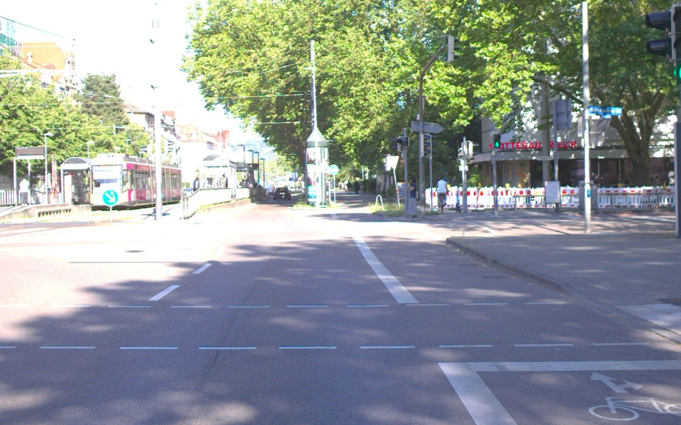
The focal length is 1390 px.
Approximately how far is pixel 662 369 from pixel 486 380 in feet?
5.18

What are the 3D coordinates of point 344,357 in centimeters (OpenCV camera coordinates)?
(3, 124, 1195)

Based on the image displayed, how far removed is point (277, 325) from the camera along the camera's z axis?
1447cm

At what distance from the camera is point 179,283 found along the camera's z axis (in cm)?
2071

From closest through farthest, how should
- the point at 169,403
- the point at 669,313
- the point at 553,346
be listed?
the point at 169,403 → the point at 553,346 → the point at 669,313

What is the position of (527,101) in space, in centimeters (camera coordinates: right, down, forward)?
(1056, -623, 7829)

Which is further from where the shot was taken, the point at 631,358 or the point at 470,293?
the point at 470,293

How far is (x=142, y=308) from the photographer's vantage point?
16.4 metres

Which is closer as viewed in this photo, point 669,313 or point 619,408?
point 619,408

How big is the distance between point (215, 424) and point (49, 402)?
4.62 ft

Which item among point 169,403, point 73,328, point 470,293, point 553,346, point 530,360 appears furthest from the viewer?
point 470,293

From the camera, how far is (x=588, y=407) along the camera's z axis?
9.50 m

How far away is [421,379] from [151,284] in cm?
1044

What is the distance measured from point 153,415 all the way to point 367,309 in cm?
752

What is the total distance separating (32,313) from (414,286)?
643 centimetres

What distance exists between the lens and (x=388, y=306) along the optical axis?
16.7 m

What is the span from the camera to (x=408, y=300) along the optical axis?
57.9ft

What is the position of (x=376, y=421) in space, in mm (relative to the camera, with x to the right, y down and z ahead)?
(228, 1326, 8889)

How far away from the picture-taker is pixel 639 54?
62.3 metres

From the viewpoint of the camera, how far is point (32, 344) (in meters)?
12.6

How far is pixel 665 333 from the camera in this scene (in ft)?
44.6

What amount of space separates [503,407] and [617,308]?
6.94 meters

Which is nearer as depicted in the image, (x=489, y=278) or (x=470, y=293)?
(x=470, y=293)
